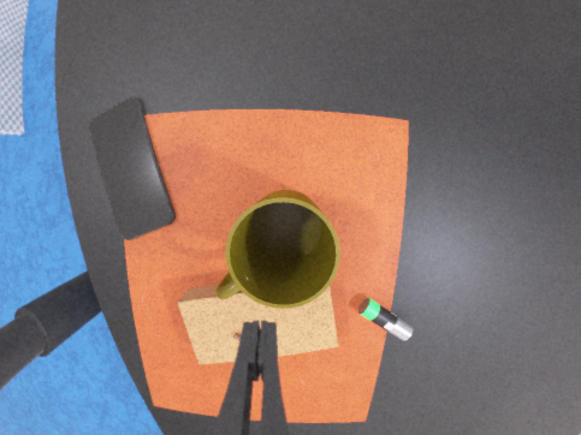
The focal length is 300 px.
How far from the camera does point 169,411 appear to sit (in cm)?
35.0

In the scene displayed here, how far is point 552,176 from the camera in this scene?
11.64 inches

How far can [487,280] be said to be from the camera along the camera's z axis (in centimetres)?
31.7

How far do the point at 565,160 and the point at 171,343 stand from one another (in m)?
0.602

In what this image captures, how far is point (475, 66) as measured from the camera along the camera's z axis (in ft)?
0.919

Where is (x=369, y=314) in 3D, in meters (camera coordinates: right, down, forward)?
(0.086, 0.103, 0.300)

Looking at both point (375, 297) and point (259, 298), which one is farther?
point (375, 297)

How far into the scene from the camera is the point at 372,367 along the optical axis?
1.091 feet

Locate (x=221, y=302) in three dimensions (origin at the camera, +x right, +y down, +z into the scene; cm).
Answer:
(-6.8, 8.3, 28.0)

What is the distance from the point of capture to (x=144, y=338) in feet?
1.084

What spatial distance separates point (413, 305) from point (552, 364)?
367 mm

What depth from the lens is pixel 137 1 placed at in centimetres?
27.1

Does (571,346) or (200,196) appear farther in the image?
(571,346)

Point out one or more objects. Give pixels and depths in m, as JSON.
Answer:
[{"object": "battery", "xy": [385, 319], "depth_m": 0.301}, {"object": "mug", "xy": [280, 251], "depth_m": 0.308}, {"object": "box", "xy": [229, 315], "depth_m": 0.282}, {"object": "phone", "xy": [131, 170], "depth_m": 0.293}]

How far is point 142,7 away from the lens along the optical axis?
0.273 metres

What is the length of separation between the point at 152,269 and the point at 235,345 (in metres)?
0.131

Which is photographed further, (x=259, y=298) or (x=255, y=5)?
(x=255, y=5)

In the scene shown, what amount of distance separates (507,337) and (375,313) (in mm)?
238
